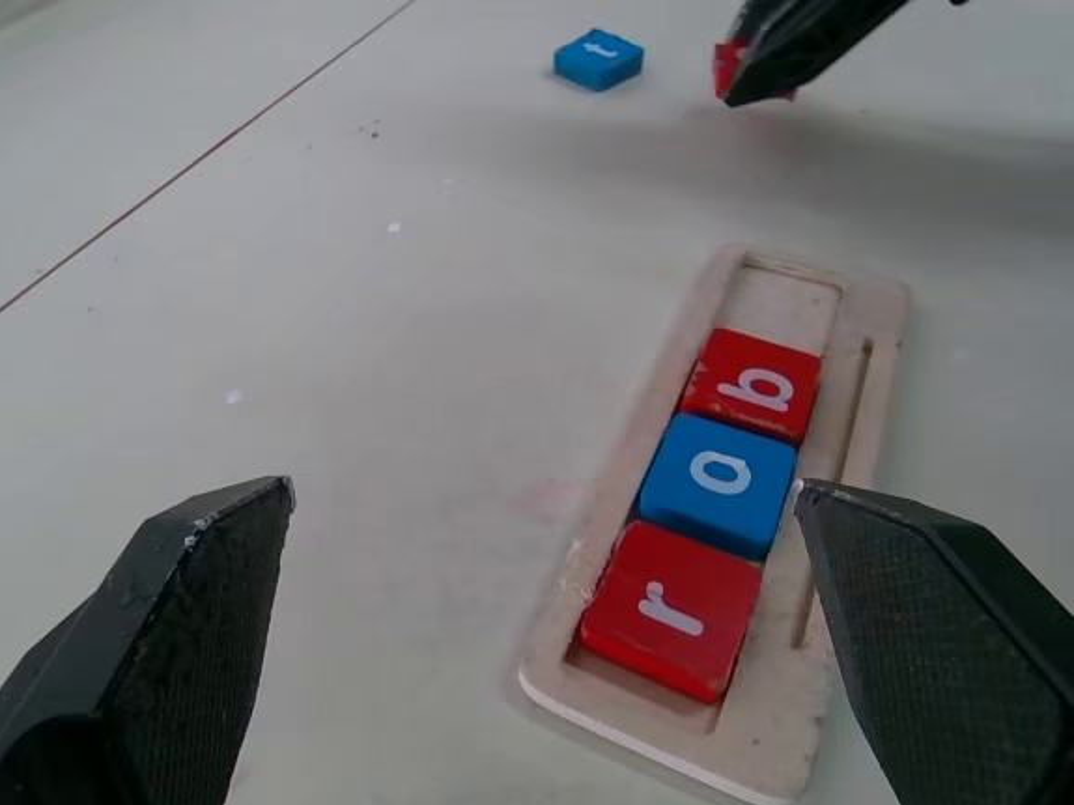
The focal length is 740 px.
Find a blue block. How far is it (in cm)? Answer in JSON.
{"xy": [720, 480], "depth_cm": 17.8}
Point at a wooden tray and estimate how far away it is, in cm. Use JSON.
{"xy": [748, 746], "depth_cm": 14.4}
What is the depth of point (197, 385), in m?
0.223
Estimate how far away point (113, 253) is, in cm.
27.2
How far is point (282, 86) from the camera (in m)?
0.356
